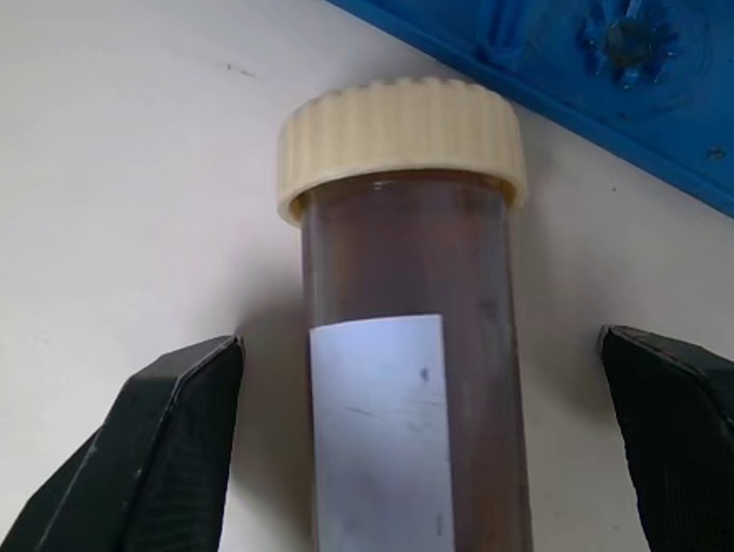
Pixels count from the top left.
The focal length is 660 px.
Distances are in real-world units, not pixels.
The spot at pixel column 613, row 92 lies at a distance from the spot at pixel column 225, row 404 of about 0.075m.
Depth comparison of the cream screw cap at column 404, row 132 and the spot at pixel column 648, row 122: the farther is the spot at pixel column 648, row 122.
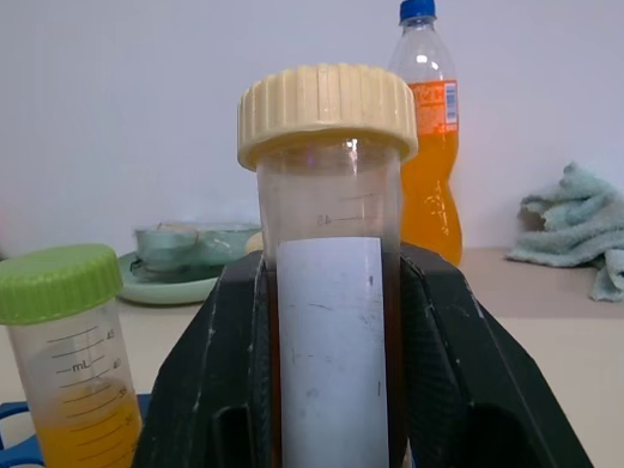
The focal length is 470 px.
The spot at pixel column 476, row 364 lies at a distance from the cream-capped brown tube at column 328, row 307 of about 0.023m.
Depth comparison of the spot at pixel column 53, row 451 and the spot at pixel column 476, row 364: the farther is the spot at pixel column 53, row 451.
